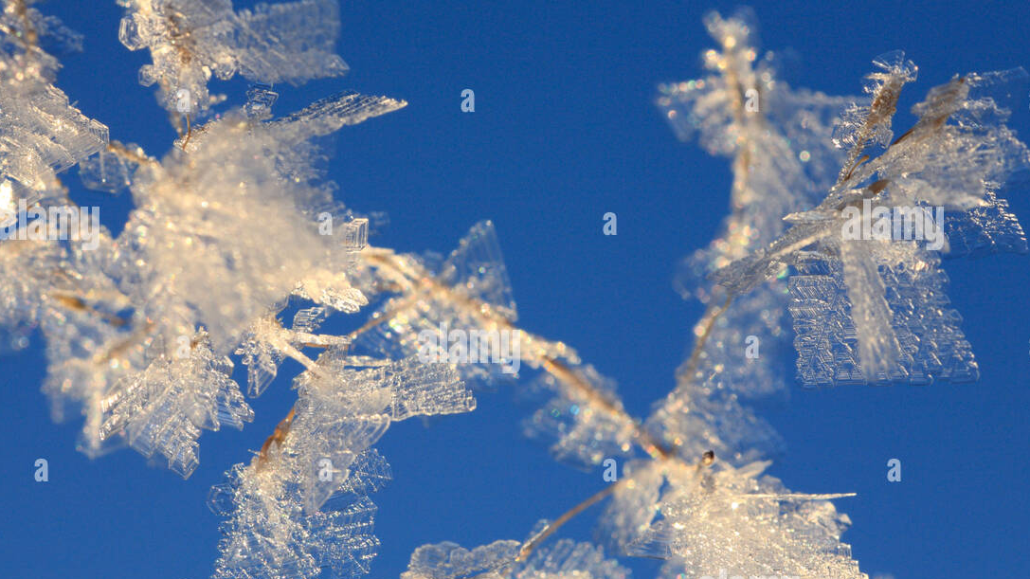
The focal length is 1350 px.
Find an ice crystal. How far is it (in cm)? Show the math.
Position in the image: (898, 238)
Opposite edges: (817, 383), (994, 73)
Span in the image = √((994 − 817)² + (383 − 73)²) = 357 px
True span ≈ 1.9 cm
Distance from the camera = focal length × true span / span in the image = 1350 × 1.9 / 357 = 7.2 cm
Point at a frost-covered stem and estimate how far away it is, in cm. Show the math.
Position in the image: (505, 324)
Opposite edges: (370, 247), (670, 452)
Span in the image = √((670 − 370)² + (452 − 247)²) = 363 px
True span ≈ 2.1 cm
Distance from the camera = focal length × true span / span in the image = 1350 × 2.1 / 363 = 7.8 cm
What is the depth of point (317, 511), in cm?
8.2
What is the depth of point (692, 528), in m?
0.08
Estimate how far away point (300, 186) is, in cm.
7.2
